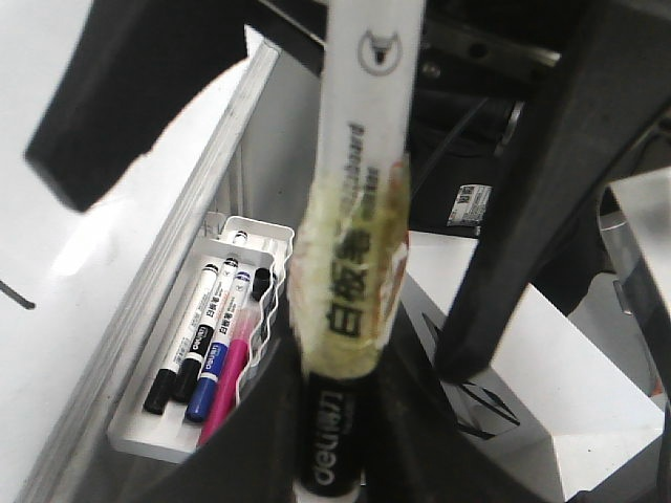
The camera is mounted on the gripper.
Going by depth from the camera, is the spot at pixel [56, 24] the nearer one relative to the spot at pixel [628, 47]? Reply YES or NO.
NO
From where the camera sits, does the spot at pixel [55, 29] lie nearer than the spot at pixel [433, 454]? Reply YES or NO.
NO
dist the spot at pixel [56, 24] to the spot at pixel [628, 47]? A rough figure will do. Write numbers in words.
Thirty-one centimetres
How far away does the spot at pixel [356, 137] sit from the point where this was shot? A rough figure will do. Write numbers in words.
Eight centimetres
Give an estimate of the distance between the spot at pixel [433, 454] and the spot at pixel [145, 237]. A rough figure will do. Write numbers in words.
Twenty-five centimetres
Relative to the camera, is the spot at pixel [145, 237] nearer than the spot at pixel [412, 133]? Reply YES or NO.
YES
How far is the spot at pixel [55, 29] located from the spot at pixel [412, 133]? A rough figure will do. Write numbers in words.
Twenty-six centimetres
